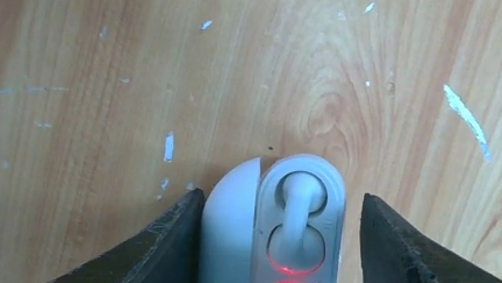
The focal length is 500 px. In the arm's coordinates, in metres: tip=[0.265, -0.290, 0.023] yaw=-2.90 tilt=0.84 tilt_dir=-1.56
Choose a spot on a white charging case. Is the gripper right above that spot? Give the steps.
White charging case: pixel (274, 282)
Going straight down, the gripper lands at: (283, 204)
Error right in the picture ≈ -0.005 m
Error up in the picture ≈ -0.019 m
Picture right, in the arm's axes = (cos(yaw), sin(yaw)) = (cos(-2.90), sin(-2.90)) = (-0.971, -0.239)
Picture up, in the arm's axes = (-sin(yaw), cos(yaw)) = (0.239, -0.971)
Move = error right × picture right + error up × picture up = -0.005 × (-0.971, -0.239) + (-0.019) × (0.239, -0.971) = (0.000, 0.020) m
New position = tip + move = (0.265, -0.290) + (0.000, 0.020) = (0.265, -0.270) m
Distance to move = √(0.000² + 0.020²) = 0.02000 m
Lined up (within 0.02 m)? 0.02000 ≥ 0.02, so no
